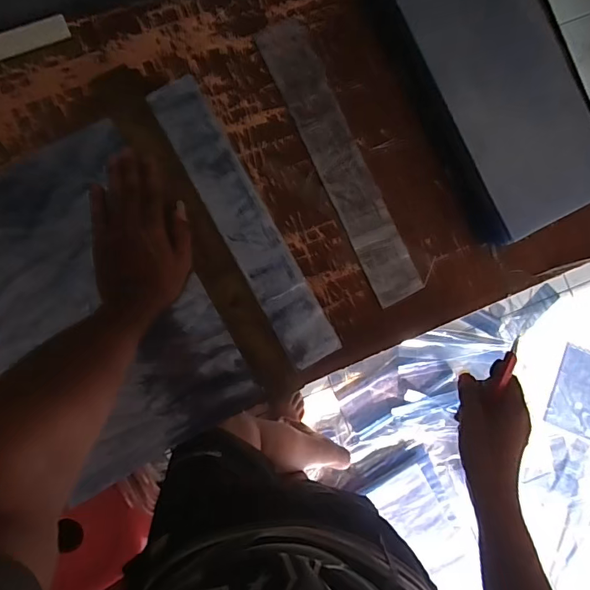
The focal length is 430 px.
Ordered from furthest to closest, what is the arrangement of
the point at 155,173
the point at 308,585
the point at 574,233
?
1. the point at 574,233
2. the point at 155,173
3. the point at 308,585

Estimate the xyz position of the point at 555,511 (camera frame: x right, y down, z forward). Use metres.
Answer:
(0.886, 0.734, 1.461)

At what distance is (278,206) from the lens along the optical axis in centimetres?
54.0

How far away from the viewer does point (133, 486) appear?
85.6cm

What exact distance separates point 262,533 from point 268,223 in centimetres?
35.7

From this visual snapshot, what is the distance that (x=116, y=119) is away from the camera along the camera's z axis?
519 millimetres

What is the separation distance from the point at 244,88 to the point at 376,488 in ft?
4.198

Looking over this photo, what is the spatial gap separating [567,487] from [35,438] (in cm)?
174.6

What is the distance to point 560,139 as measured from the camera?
51.9 cm

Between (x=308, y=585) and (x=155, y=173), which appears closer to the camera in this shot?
(x=308, y=585)

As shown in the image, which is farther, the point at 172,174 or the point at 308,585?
the point at 172,174

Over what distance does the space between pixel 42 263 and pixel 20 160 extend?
128 mm

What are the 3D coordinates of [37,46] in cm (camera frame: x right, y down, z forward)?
(-31.3, -30.2, 52.3)

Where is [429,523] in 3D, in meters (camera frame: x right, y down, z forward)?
(0.430, 0.732, 1.378)

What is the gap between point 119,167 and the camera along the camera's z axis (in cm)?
50.4

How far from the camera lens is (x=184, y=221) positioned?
505 millimetres

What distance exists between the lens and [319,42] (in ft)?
1.810

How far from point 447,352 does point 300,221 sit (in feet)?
3.626

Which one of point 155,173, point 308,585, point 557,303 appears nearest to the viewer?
point 308,585

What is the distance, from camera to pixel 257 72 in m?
0.542

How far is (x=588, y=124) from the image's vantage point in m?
0.521

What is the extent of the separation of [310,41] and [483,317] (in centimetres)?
120.8

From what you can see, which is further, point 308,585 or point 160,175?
point 160,175
